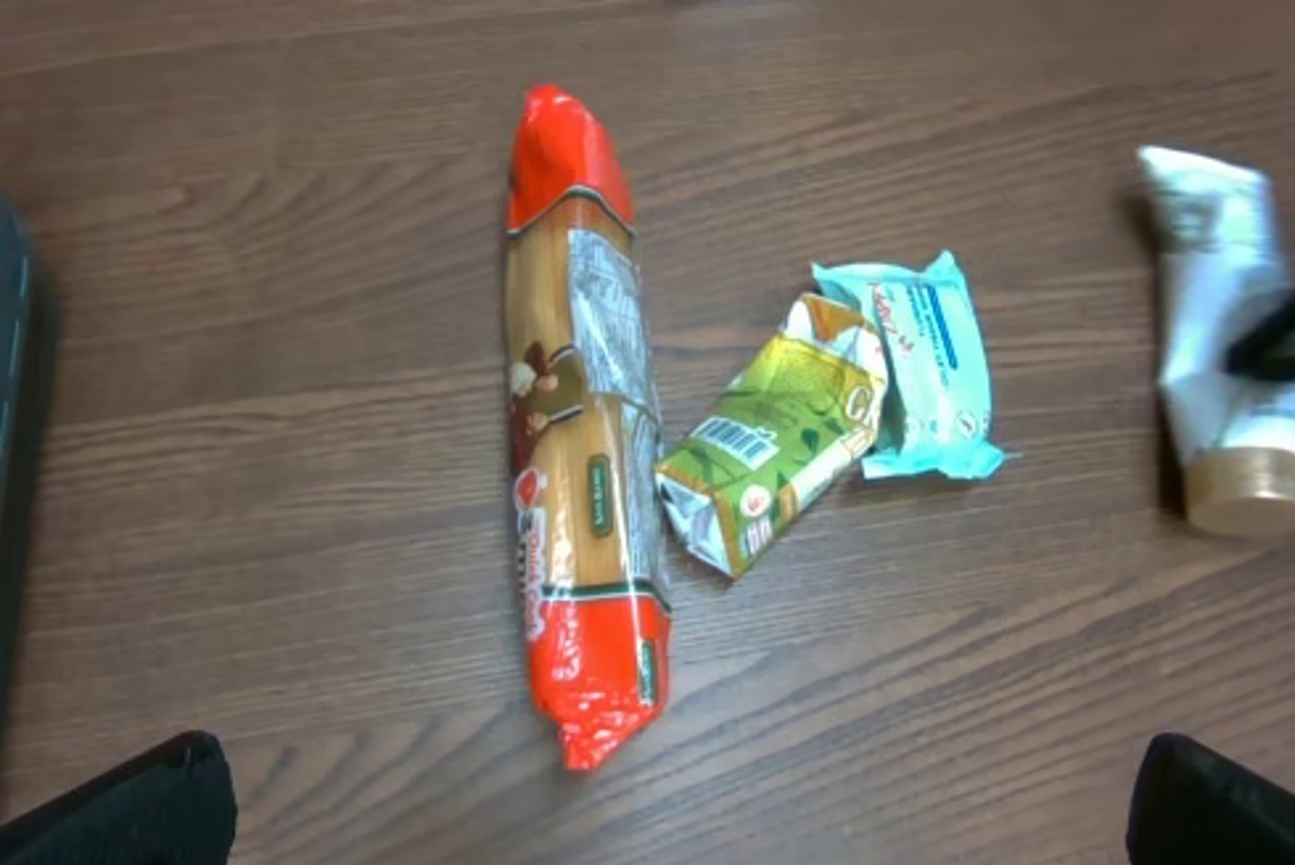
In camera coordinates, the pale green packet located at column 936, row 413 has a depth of 38.9 centimetres.
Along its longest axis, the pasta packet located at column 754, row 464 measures 12.9 centimetres.
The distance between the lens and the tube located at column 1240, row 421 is 39.9 centimetres.
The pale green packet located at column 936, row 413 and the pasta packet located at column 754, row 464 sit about 9.5 centimetres from each other.
